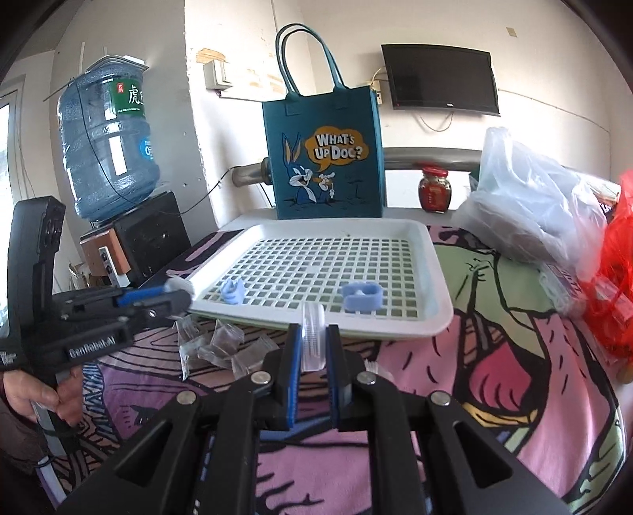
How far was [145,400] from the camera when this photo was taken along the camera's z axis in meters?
0.170

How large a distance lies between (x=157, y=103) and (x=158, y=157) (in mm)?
167

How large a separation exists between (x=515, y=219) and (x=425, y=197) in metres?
0.248

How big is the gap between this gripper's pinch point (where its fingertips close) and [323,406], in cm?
8.0

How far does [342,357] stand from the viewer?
88 mm

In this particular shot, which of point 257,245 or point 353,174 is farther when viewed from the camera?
point 353,174

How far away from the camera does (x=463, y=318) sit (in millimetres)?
216

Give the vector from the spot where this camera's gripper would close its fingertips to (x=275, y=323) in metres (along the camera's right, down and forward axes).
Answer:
(-0.035, 0.014, 0.080)

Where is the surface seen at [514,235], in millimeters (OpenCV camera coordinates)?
(299, -48, 266)

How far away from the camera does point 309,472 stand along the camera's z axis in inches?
4.65

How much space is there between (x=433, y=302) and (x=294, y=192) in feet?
1.424

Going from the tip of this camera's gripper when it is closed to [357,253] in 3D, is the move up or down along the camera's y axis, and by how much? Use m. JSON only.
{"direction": "up", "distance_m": 0.056}

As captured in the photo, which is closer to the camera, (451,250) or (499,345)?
(499,345)

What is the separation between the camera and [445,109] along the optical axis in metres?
1.141

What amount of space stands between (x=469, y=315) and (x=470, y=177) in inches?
15.28

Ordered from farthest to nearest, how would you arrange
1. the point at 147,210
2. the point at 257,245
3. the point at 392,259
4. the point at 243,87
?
the point at 243,87, the point at 147,210, the point at 257,245, the point at 392,259

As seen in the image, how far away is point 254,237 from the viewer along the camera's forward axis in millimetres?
444

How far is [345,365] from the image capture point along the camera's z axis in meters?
0.083

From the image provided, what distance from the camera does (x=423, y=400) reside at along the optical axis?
66 millimetres

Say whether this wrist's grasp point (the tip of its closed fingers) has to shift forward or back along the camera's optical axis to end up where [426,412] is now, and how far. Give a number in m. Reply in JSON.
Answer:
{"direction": "back", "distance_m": 0.069}

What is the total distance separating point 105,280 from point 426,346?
691 mm

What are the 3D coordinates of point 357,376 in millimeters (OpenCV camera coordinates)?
(15, 38, 78)

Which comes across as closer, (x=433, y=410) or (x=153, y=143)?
(x=433, y=410)

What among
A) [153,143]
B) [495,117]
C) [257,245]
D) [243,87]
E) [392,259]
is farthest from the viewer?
[495,117]

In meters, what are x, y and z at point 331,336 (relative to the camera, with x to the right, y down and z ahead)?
(0.008, 0.031, 0.106)

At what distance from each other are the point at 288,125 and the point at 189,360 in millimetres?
503

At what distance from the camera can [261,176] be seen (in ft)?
2.098
